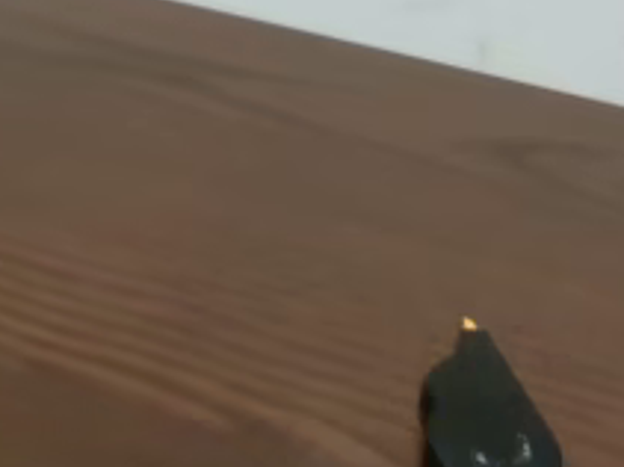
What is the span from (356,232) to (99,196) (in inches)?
4.69

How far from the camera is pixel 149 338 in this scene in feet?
1.224

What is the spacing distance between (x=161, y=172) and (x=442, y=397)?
19.9 cm

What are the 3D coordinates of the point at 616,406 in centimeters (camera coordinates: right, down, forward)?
(11.9, 6.7, 36.8)

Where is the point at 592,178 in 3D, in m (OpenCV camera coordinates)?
(0.156, -0.031, 0.522)

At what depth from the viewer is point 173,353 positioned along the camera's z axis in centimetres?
36.8

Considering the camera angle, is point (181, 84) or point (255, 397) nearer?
point (255, 397)

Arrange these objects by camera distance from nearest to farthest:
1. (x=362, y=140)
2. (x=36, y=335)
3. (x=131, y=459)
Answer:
(x=131, y=459), (x=36, y=335), (x=362, y=140)

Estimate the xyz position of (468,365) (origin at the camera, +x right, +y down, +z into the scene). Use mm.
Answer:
(59, 48, 355)

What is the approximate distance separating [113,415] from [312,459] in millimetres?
70

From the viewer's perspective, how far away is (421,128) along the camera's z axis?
0.545 m

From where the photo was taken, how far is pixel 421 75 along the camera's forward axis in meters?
0.609

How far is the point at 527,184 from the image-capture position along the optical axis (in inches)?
19.94

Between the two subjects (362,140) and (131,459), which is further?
(362,140)

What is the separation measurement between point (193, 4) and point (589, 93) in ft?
0.893

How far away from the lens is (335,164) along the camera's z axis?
501 mm

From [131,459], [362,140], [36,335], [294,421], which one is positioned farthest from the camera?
[362,140]

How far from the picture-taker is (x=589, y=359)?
15.39 inches

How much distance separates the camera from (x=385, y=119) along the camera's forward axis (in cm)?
55.1

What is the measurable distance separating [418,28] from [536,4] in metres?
0.078

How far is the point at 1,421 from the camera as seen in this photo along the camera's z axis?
0.331m

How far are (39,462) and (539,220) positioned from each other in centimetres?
27.0
